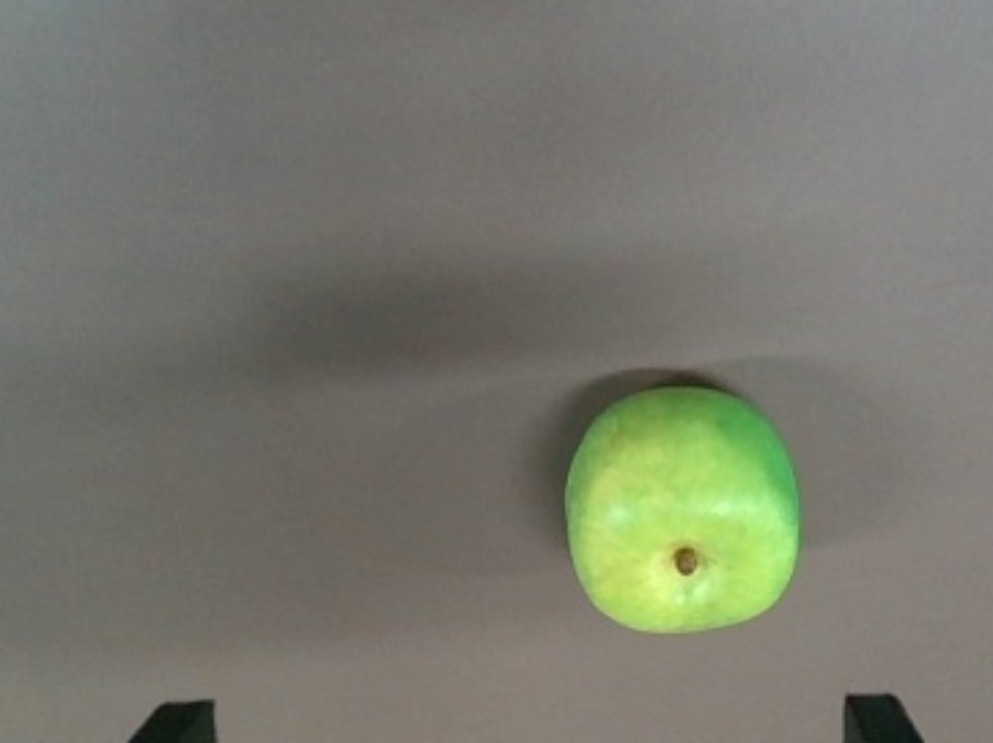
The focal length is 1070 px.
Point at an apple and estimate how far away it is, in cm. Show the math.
Position in the image: (684, 516)
Edge pixels: (664, 387), (699, 628)
Span in the image = sqrt((699 - 664)^2 + (628 - 387)^2) = 244 px
Real span ≈ 8.0 cm
Distance from the camera = focal length * real span / span in the image = 1070 * 8.0 / 244 = 35.1 cm
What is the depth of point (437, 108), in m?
0.345
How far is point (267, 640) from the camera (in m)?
0.435
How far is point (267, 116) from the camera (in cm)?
34.7
